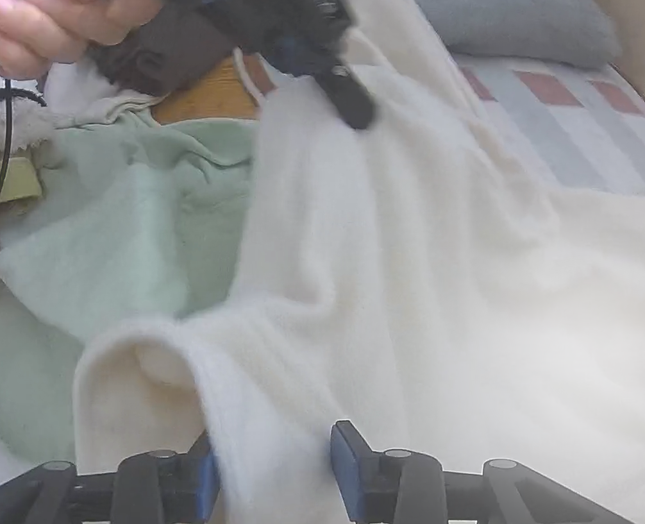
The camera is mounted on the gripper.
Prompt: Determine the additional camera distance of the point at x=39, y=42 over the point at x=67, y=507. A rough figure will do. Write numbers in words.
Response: One hundred four millimetres

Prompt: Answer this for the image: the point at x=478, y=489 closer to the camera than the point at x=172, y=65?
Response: Yes

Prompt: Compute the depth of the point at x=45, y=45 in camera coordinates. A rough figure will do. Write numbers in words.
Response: One hundred seventy-five millimetres

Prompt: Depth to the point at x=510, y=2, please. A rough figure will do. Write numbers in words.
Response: Four hundred ninety-five millimetres

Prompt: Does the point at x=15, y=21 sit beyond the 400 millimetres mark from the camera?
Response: No

